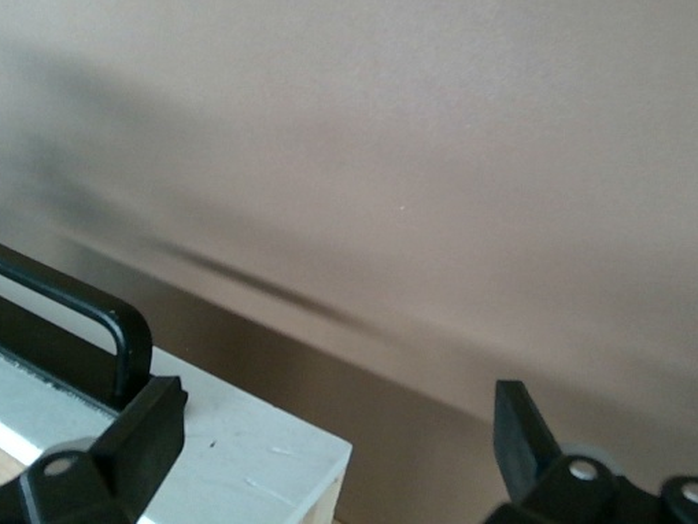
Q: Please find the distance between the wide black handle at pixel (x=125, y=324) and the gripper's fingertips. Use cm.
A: 9 cm
